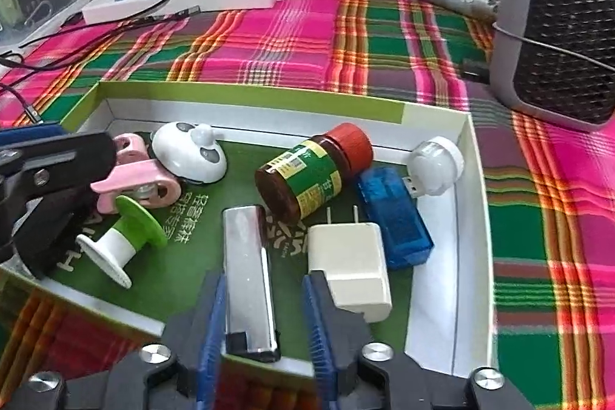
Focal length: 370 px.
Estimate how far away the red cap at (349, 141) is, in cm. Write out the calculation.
True size: about 2.6 cm
Opposite edges: (338, 125), (368, 167)
Size in the image = sqrt((368 - 338)^2 + (167 - 125)^2) = 52 px
Distance from the camera = focal length * true size / size in the image = 370 * 2.6 / 52 = 18.5 cm
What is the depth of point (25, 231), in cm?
16.4
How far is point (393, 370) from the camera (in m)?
0.07
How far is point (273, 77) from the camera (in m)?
0.27
